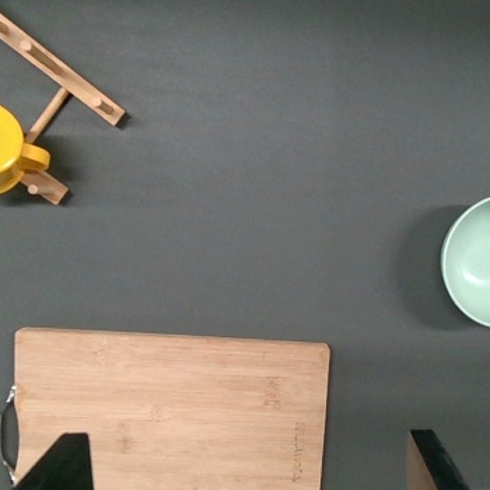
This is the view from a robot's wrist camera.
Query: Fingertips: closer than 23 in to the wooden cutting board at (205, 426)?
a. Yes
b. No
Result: a. Yes
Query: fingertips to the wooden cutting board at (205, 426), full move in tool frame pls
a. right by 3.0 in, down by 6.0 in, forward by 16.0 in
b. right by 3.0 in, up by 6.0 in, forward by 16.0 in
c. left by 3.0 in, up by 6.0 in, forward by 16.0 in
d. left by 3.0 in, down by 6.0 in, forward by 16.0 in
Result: d. left by 3.0 in, down by 6.0 in, forward by 16.0 in
